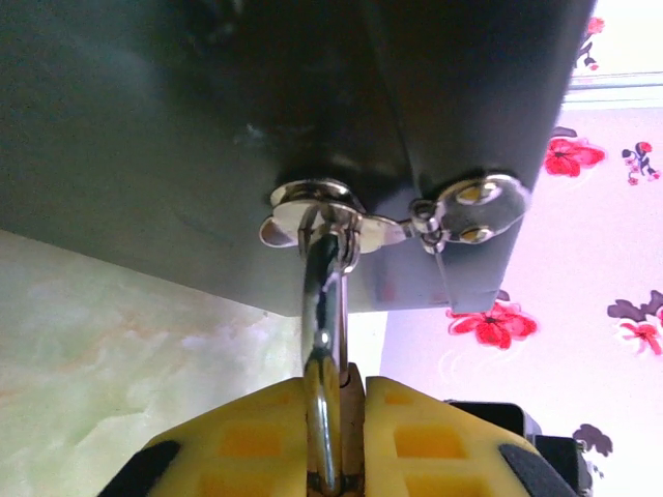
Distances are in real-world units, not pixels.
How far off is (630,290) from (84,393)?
24.61 inches

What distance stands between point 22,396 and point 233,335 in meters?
0.098

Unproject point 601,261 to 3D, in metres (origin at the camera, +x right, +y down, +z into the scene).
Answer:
(0.371, 0.018, 0.554)

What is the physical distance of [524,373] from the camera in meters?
0.539

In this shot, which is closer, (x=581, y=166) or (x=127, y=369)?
(x=127, y=369)

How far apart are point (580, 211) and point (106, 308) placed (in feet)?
2.064

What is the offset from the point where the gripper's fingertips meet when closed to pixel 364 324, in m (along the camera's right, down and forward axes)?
(0.034, 0.051, 0.338)

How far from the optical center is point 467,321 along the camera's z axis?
579mm

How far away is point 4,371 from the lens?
101 mm

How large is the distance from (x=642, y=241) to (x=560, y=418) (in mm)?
263

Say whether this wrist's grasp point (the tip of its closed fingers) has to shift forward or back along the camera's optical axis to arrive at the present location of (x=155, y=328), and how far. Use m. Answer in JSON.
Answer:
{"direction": "forward", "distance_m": 0.054}

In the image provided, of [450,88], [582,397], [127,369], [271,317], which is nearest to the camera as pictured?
[450,88]

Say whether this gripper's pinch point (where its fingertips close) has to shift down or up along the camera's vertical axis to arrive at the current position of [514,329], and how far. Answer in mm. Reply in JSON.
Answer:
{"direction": "down", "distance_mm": 83}

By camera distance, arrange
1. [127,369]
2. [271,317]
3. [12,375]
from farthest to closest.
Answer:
[271,317] → [127,369] → [12,375]

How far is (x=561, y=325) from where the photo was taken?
1.784 feet

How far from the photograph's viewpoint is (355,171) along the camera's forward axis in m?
0.068

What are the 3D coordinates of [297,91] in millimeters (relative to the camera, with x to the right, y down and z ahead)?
(-4, -21, 53)

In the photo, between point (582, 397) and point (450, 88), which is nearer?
point (450, 88)

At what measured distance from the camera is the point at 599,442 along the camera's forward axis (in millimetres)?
493

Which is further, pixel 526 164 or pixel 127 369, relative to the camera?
pixel 127 369

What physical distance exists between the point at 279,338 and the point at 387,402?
0.575 ft

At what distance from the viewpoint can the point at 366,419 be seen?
0.072 meters

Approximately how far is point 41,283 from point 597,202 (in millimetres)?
662

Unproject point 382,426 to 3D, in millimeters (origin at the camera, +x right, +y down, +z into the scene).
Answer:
(9, 30, 69)

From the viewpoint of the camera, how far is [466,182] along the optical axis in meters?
0.069

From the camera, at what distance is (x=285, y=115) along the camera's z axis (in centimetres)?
5.7

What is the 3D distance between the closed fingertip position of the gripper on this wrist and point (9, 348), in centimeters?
8.3
